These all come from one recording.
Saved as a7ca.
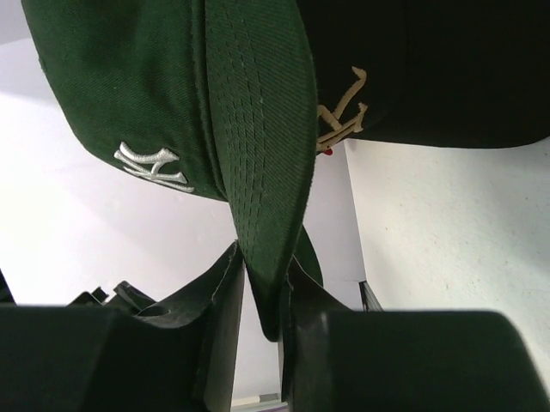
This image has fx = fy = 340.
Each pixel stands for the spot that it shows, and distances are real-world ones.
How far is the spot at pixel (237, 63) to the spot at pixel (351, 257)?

825 mm.

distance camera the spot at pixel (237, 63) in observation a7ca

87 mm.

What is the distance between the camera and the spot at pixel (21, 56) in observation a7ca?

752 mm.

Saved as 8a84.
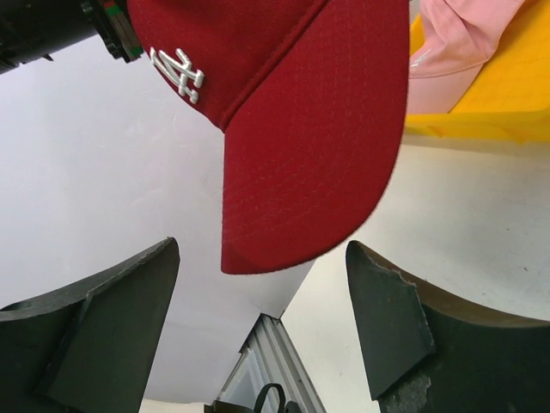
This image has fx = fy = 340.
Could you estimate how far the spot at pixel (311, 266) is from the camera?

644 mm.

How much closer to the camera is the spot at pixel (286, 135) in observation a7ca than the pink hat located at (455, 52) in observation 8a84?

382 mm.

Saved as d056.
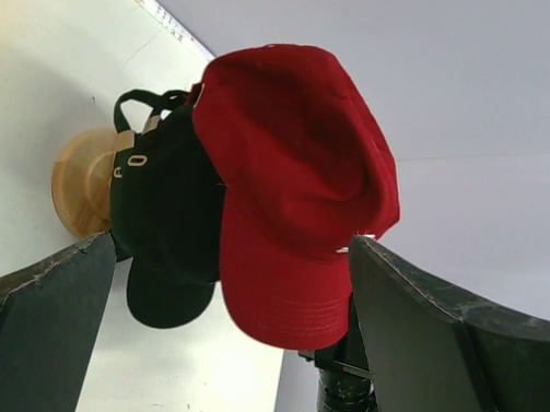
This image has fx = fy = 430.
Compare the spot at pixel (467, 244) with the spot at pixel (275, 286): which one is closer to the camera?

The spot at pixel (275, 286).

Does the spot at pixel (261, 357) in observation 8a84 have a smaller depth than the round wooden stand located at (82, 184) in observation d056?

No.

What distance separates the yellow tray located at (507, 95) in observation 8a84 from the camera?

413 mm.

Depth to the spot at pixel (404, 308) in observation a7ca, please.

499 mm.

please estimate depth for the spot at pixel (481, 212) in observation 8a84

368 mm.

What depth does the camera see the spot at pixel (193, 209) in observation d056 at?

382 mm.

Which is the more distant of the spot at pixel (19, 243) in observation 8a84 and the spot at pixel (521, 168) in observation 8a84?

The spot at pixel (19, 243) in observation 8a84.

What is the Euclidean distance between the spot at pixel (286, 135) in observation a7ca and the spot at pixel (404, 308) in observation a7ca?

487 mm.

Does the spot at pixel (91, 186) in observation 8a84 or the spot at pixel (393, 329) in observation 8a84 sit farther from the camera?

The spot at pixel (91, 186) in observation 8a84.

